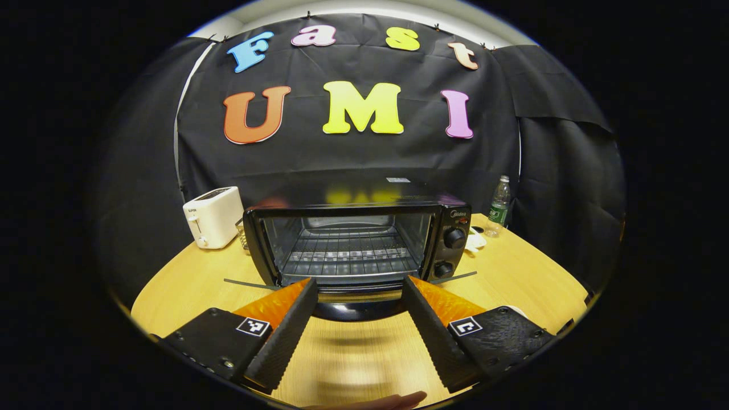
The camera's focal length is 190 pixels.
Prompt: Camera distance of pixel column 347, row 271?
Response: 29 centimetres

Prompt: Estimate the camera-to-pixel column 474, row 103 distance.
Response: 60 centimetres

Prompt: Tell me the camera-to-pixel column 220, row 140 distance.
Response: 53 centimetres

